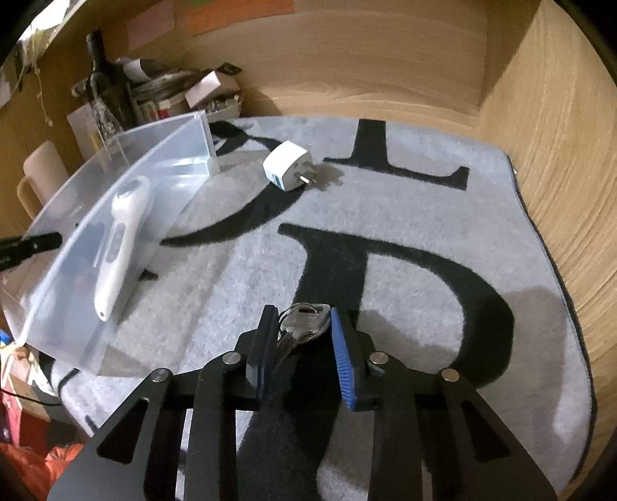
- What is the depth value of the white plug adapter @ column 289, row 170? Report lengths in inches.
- about 7.8 in
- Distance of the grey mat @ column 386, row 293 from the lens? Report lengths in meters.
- about 0.142 m
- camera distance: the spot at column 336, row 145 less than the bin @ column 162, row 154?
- nope
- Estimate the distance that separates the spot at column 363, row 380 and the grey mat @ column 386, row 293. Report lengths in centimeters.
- about 8.1 cm
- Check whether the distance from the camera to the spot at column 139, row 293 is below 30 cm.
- yep
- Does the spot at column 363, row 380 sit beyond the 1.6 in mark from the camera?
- yep
